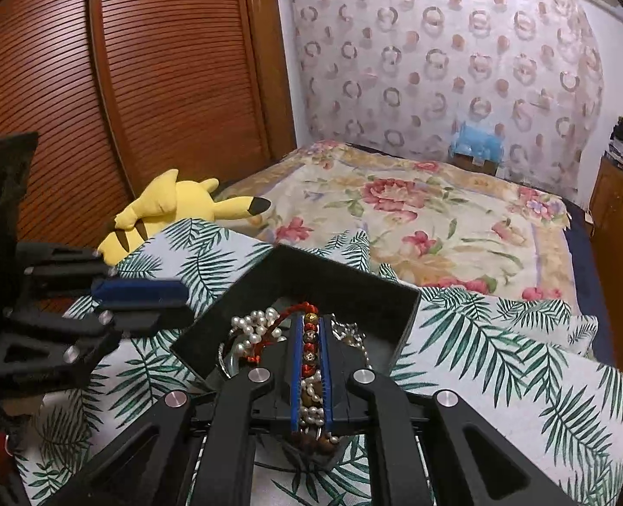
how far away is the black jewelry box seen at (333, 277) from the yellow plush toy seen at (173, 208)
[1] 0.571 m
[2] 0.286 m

1

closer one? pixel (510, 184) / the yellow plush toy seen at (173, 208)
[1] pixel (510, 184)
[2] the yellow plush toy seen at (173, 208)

2

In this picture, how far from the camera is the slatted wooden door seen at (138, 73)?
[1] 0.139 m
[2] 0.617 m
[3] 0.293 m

2

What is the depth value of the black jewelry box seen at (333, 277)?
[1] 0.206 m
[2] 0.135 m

1

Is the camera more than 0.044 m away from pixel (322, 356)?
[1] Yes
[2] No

1

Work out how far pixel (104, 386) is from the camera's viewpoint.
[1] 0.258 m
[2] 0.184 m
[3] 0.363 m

2

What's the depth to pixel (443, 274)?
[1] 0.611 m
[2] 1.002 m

1

